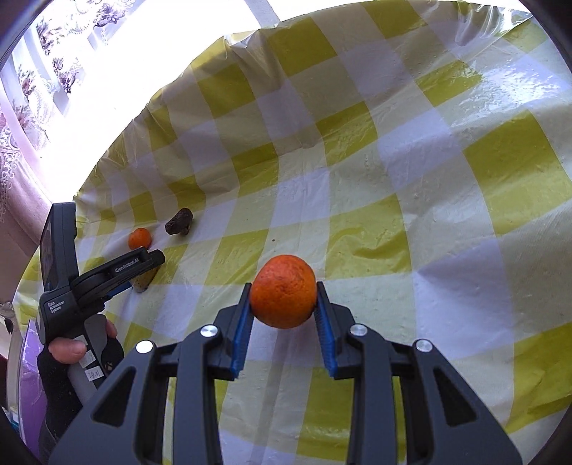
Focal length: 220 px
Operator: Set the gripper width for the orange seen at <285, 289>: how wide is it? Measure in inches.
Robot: 1.2 inches
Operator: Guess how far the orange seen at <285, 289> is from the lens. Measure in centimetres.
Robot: 9.6 centimetres
